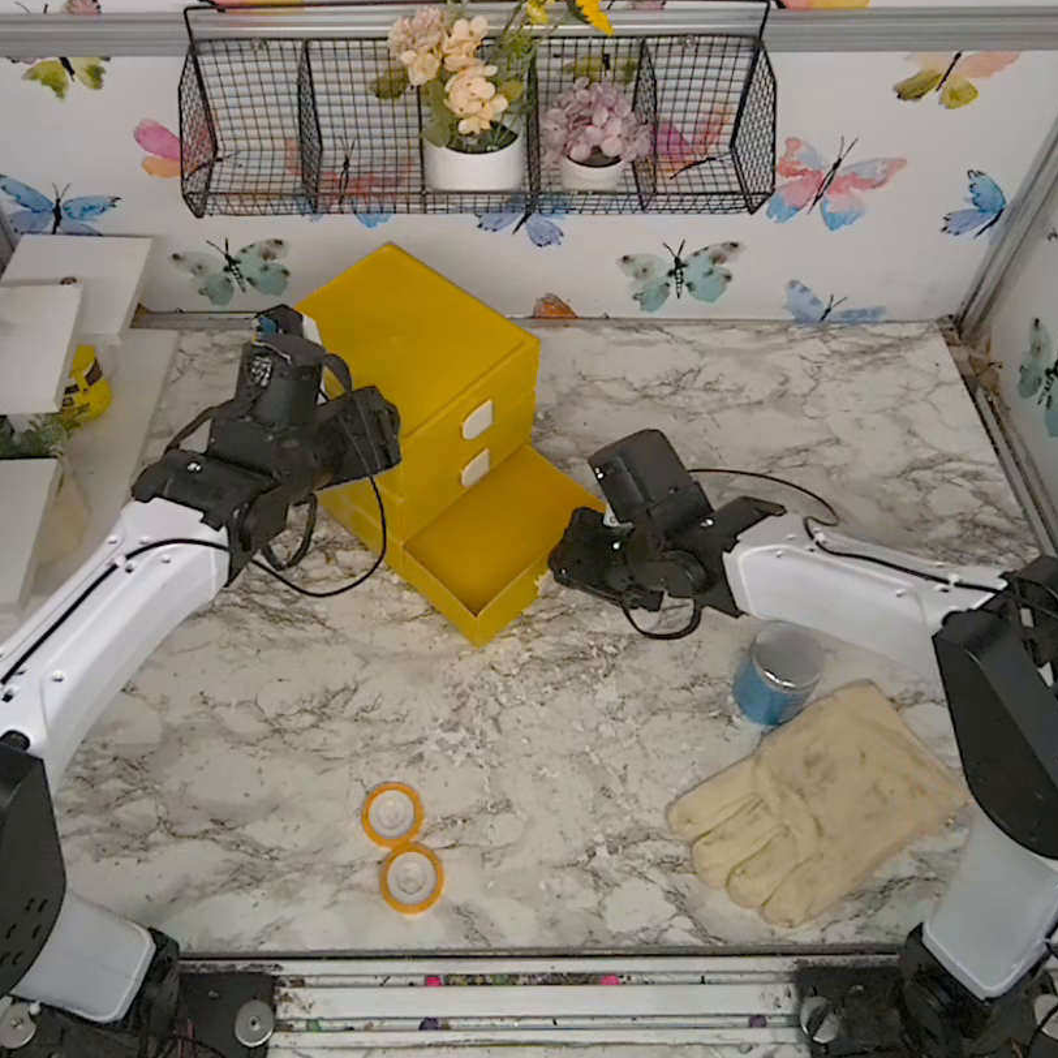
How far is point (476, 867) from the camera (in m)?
0.83
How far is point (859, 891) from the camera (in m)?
0.82
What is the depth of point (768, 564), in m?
0.64
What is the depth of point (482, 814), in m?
0.86
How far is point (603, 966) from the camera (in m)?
0.79
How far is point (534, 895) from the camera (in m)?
0.82
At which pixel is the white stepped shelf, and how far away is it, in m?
(61, 421), 0.968 m
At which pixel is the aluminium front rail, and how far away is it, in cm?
(674, 1018), 76.9 cm
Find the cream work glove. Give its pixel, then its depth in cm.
(782, 824), 84.7 cm
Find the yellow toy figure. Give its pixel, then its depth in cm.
(87, 388), 108.1 cm
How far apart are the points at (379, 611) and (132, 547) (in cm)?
46.3
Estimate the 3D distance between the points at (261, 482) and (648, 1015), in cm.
52.4
